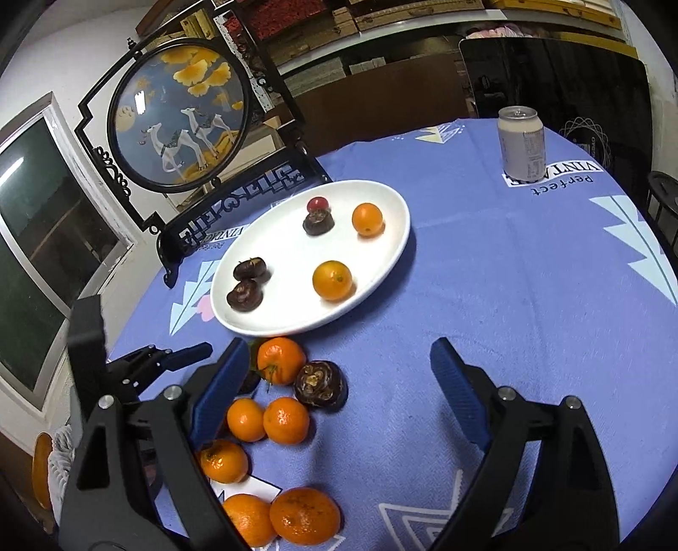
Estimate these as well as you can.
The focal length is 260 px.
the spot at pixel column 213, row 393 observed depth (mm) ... 74
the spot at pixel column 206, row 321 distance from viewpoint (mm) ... 323
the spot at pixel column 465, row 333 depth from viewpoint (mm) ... 179
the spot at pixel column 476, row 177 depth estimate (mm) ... 307
